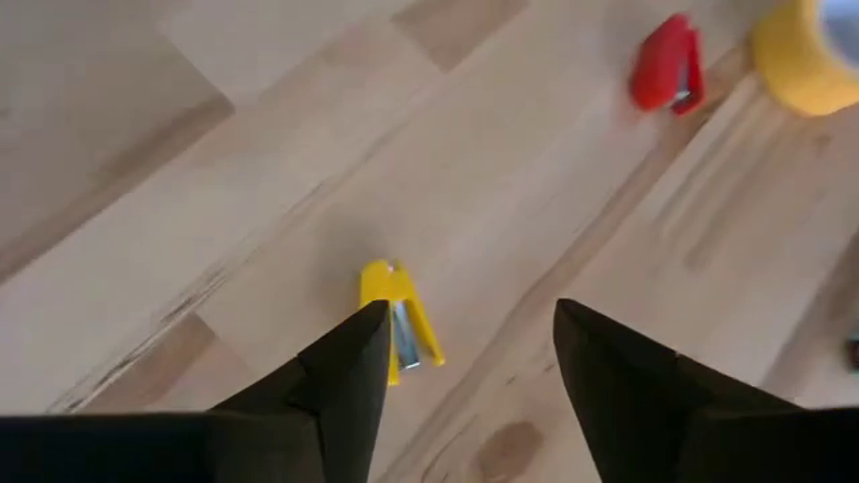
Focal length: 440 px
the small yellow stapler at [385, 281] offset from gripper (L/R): left: 3 cm
